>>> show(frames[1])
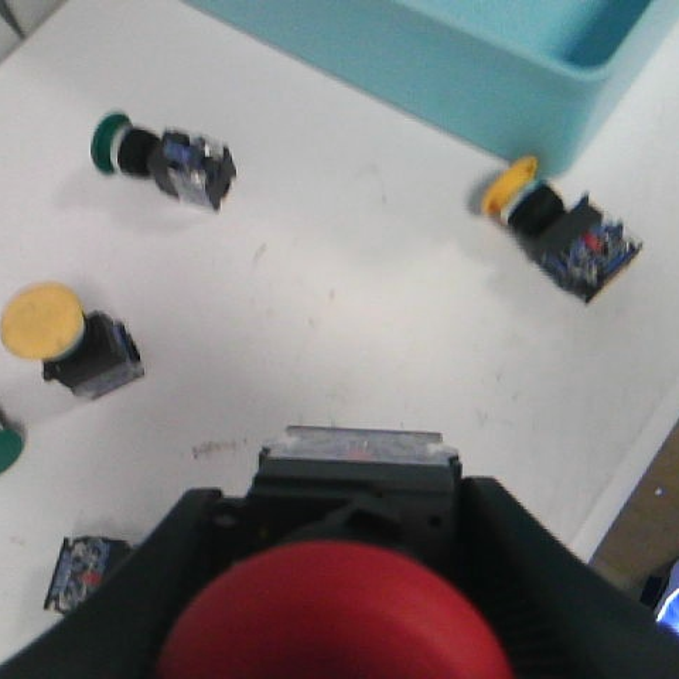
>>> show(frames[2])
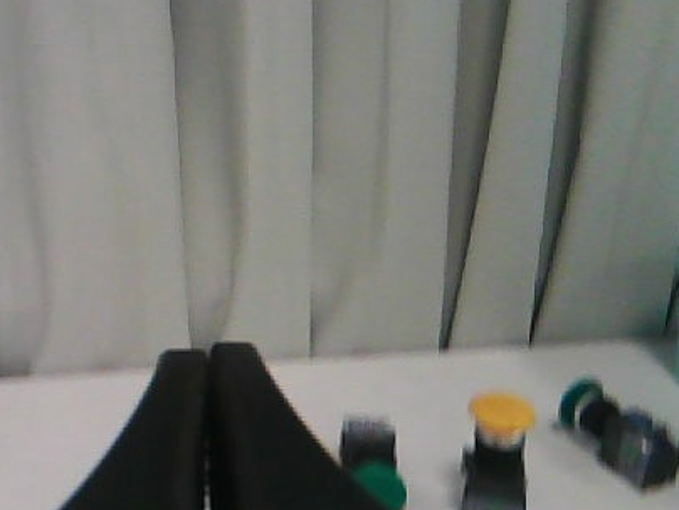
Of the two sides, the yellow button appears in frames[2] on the right.
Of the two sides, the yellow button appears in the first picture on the left.
